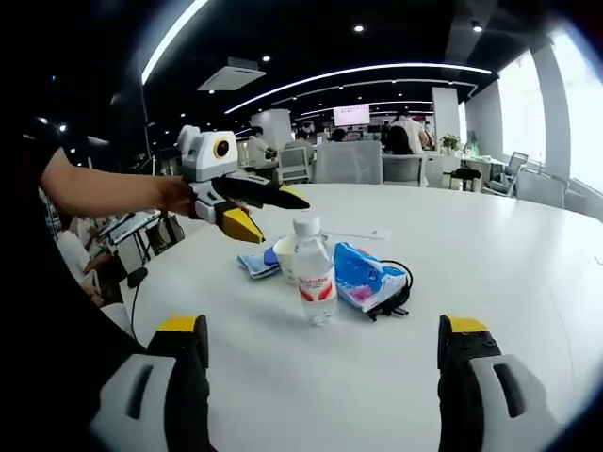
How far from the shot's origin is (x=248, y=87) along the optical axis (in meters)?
3.678

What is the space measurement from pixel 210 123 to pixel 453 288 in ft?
22.300

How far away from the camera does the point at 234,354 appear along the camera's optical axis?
0.256 m

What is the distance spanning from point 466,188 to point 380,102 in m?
4.331

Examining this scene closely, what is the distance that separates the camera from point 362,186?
111.4 centimetres

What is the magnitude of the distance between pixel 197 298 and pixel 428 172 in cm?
327.4

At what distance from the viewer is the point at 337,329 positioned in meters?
0.295

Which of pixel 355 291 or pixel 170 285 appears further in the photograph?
pixel 170 285

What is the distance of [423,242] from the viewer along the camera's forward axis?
0.489 m

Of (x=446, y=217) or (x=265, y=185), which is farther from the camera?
(x=446, y=217)

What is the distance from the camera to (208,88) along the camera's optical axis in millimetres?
2639

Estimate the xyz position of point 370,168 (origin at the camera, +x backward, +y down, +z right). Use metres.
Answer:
(-1.246, -0.409, 0.357)

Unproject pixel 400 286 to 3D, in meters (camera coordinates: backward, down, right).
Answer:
(-0.313, 0.099, 0.145)

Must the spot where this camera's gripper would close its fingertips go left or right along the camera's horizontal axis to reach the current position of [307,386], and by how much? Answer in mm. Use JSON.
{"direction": "left", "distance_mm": 24}

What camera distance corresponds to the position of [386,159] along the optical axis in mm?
1601

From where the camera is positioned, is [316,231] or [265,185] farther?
[265,185]

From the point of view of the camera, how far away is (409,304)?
12.31 inches

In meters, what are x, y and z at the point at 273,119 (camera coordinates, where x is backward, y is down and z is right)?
(-5.257, -3.356, -1.320)

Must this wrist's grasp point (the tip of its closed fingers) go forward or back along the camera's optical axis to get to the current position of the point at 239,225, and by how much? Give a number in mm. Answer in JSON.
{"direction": "forward", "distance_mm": 51}

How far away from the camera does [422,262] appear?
16.36 inches

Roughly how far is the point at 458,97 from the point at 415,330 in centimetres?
616.3

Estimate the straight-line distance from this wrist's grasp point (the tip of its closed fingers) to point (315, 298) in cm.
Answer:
14.8

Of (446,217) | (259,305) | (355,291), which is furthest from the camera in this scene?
(446,217)

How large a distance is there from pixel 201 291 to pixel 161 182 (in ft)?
0.985

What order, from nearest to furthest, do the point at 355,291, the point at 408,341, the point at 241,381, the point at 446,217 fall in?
1. the point at 241,381
2. the point at 408,341
3. the point at 355,291
4. the point at 446,217

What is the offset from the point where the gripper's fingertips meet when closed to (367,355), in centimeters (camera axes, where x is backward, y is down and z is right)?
(-11.2, 12.8, 6.3)

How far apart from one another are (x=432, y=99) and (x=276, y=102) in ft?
14.895
